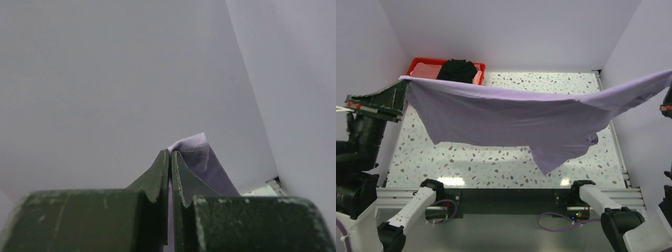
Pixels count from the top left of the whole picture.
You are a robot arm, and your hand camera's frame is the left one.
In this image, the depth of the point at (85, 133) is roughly 32.4 inches.
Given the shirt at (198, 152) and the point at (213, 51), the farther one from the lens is the point at (213, 51).
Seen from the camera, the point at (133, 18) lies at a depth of 27.0 inches.
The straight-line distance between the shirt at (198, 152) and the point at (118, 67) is 26.2 inches.
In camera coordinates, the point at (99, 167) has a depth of 34.9 inches.
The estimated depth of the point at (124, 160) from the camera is 34.6 inches.
